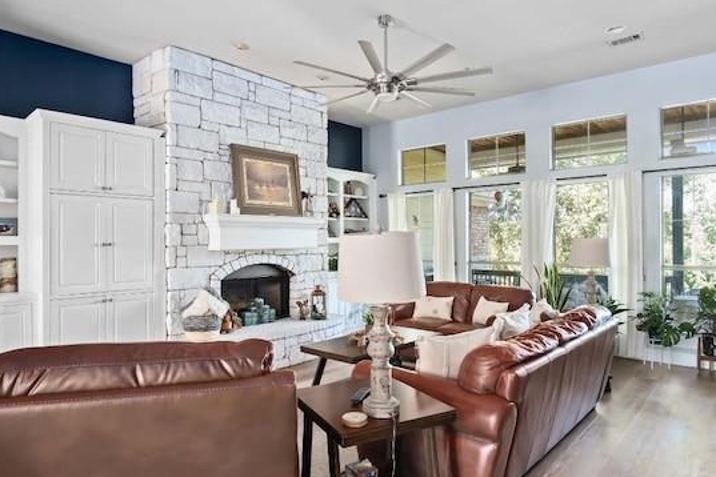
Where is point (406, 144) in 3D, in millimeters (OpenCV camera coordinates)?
(770, -1501, 7646)

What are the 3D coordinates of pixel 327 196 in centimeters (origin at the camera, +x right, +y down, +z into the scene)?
(-43, -58, 666)

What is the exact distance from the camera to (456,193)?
7099 millimetres

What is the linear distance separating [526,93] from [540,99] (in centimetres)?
21

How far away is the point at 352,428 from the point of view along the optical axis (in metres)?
1.85

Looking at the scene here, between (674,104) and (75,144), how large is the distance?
240 inches

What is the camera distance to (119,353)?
5.01 feet

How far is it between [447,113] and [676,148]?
9.79ft

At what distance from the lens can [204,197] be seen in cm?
501

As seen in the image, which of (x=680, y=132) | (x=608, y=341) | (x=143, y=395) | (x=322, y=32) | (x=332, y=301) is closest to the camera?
(x=143, y=395)

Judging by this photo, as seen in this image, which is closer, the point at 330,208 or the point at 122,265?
the point at 122,265

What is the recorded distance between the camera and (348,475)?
224 centimetres

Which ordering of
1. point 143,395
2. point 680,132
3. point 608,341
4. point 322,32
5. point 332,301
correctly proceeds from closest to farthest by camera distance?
point 143,395 < point 608,341 < point 322,32 < point 680,132 < point 332,301

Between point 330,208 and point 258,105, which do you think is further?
point 330,208

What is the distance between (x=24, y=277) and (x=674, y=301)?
6.56m

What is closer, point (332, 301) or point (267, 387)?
point (267, 387)

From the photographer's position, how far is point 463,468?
7.47ft

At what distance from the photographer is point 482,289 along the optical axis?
5676 mm

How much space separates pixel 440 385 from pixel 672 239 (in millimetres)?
4318

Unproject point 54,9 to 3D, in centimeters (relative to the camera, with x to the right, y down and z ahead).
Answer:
(-248, -186, 391)

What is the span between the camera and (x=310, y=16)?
4.07m

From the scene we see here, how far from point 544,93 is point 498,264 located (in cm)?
235

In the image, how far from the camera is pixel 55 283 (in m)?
4.04
